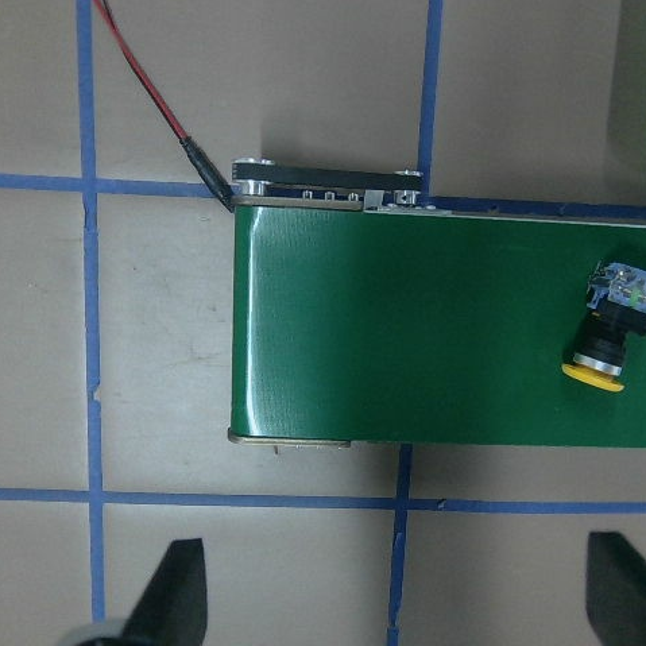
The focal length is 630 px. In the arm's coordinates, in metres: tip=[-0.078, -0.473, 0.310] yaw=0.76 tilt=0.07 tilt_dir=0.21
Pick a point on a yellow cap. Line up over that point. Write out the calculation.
Yellow cap: at (579, 372)
Where the gripper would land: (342, 359)
Offset right in the picture ≈ 0.150 m
Offset up in the picture ≈ -0.011 m
Picture right, in the arm's axes = (cos(yaw), sin(yaw)) = (cos(0.76), sin(0.76)) = (0.725, 0.689)
Picture up, in the arm's axes = (-sin(yaw), cos(yaw)) = (-0.689, 0.725)
Move = offset right · picture right + offset up · picture up = 0.150 · (0.725, 0.689) + (-0.011) · (-0.689, 0.725) = (0.116, 0.095) m
New position = tip + move = (-0.078, -0.473) + (0.116, 0.095) = (0.038, -0.378) m
Distance to move = √(0.116² + 0.095²) = 0.150 m
Already lined up (within 0.02 m)? 0.150 ≥ 0.02, so no
